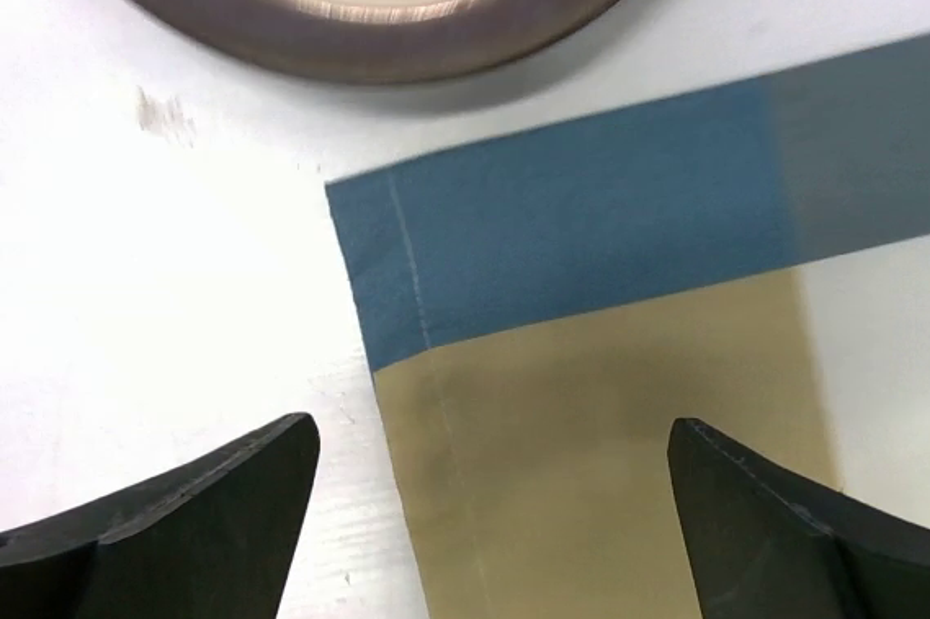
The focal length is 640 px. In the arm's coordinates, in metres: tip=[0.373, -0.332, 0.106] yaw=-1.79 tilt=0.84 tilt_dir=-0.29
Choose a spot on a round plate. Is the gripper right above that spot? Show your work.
Round plate: pixel (234, 10)
Where the gripper would land: (484, 394)
Gap right in the picture: about -0.082 m
Gap up in the picture: about 0.127 m
Picture right, in the arm's axes = (cos(yaw), sin(yaw)) = (cos(-1.79), sin(-1.79)) = (-0.217, -0.976)
Picture up, in the arm's axes = (-sin(yaw), cos(yaw)) = (0.976, -0.217)
Move = gap right * picture right + gap up * picture up = -0.082 * (-0.217, -0.976) + 0.127 * (0.976, -0.217) = (0.142, 0.052) m
Target = tip + move = (0.373, -0.332) + (0.142, 0.052) = (0.515, -0.280) m
Distance to move = sqrt(0.142^2 + 0.052^2) = 0.151 m
Lined up (within 0.02 m)? 0.151 >= 0.02, so no
